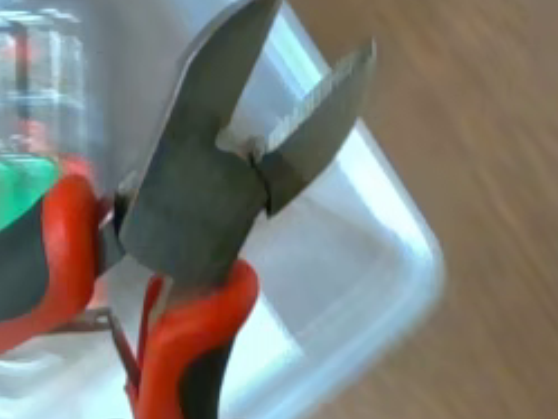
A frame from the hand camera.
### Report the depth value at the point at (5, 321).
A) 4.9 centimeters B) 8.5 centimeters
B

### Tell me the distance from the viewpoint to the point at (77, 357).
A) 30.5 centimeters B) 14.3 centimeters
A

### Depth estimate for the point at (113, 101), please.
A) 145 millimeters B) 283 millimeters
B

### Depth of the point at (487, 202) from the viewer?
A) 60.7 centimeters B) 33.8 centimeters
B

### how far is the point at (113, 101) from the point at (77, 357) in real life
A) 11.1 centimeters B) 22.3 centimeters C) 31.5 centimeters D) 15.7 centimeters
A

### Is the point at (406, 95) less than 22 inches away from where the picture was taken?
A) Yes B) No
A

